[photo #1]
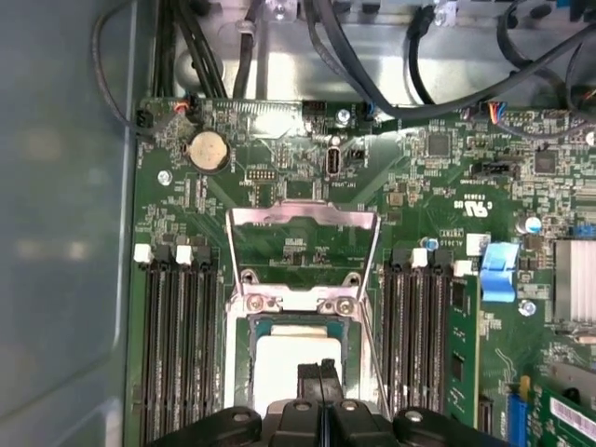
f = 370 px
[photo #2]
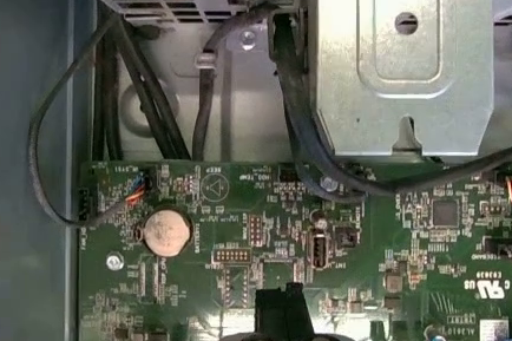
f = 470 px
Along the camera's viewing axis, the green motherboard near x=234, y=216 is 21 cm out.
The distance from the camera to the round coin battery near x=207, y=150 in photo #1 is 19 cm.
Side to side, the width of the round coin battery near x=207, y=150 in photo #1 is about 2 cm.
